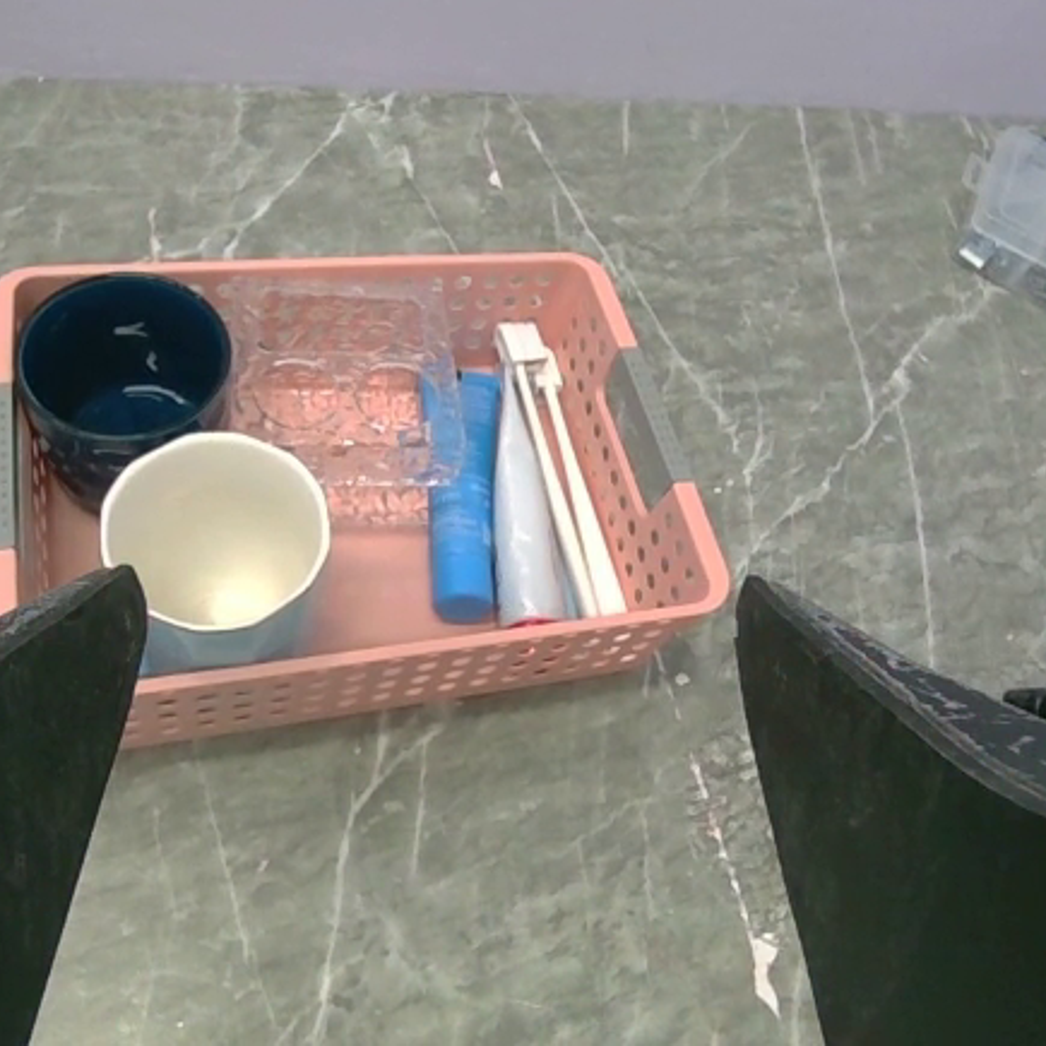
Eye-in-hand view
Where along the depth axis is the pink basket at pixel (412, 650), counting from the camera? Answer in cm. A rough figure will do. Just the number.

40

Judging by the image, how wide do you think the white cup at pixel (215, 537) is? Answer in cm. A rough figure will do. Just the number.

8

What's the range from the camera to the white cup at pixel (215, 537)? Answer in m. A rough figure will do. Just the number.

0.40

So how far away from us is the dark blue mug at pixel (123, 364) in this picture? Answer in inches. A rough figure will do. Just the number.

19

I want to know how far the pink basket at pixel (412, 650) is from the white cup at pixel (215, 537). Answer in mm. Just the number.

88

